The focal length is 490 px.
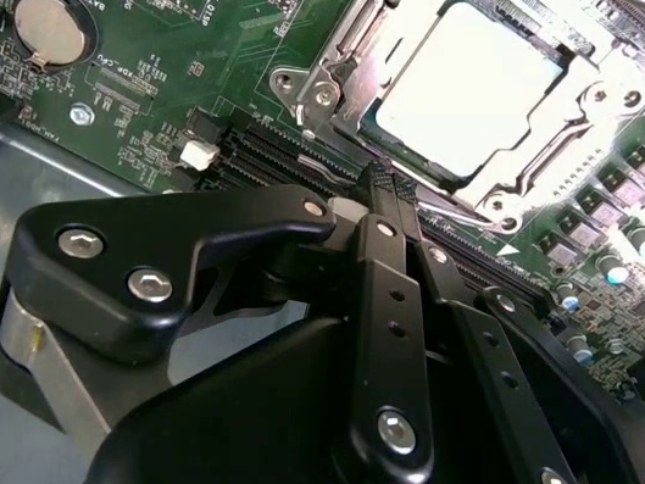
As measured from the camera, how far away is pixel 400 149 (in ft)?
0.514

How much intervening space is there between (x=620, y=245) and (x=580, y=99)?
6.5 cm

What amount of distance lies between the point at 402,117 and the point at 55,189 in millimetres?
119

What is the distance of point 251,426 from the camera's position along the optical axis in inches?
2.53

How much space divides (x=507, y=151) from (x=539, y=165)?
0.013 meters

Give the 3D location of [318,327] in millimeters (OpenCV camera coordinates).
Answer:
(-1, 15, 87)

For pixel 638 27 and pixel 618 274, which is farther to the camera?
pixel 618 274

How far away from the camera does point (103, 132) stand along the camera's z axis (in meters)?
0.167

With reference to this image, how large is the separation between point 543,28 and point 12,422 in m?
0.296

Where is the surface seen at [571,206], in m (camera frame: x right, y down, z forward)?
(0.089, -0.013, 0.169)

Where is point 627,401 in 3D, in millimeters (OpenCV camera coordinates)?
(142, 74, 219)

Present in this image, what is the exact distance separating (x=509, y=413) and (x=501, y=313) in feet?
0.134

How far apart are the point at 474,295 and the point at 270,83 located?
0.089 metres

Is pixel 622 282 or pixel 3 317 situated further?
pixel 622 282

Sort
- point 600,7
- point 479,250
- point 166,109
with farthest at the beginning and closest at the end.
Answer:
point 479,250 > point 166,109 > point 600,7

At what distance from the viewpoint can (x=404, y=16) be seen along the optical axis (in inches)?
5.15

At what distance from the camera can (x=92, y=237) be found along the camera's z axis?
7.7 centimetres

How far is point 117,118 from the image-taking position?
16.3 cm

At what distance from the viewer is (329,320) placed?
90mm

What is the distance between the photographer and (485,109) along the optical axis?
14.4 centimetres

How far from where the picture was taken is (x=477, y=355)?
0.085 m

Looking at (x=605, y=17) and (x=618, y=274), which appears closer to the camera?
(x=605, y=17)

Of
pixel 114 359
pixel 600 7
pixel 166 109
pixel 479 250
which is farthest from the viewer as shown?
pixel 479 250
